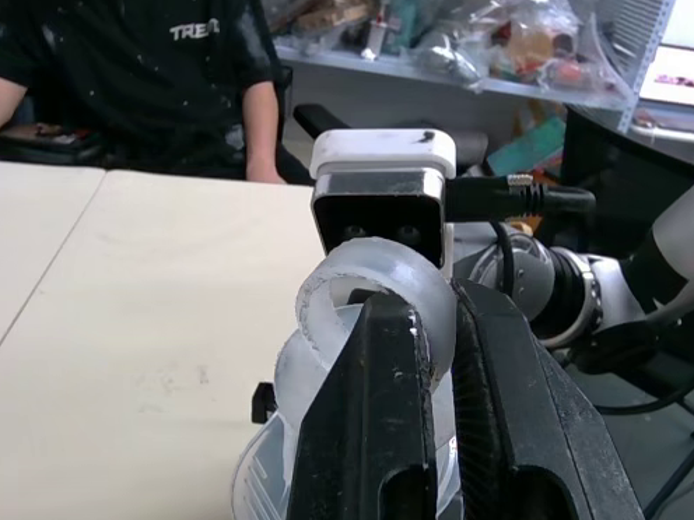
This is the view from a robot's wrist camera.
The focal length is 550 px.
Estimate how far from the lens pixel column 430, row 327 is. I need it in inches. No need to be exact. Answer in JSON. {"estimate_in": 4}
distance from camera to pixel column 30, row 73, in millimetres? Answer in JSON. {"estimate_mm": 960}
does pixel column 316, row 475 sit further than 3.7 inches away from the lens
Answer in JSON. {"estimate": false}
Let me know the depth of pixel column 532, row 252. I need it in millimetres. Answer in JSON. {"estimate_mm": 290}
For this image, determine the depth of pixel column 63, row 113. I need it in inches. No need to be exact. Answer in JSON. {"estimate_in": 39}
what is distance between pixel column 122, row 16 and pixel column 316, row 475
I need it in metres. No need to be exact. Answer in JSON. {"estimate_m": 1.07}
